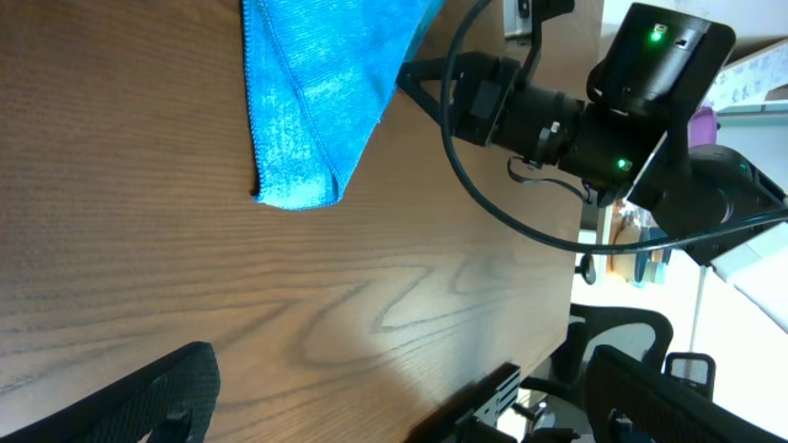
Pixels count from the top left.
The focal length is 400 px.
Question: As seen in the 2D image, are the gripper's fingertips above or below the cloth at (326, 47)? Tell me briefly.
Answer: In the 2D image, the gripper's fingertips are below the cloth at (326, 47).

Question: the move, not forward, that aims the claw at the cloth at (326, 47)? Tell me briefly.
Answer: 5.0 cm left and 5.9 cm up.

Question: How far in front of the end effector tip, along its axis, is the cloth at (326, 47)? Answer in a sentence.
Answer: The cloth at (326, 47) is 24.5 cm ahead.

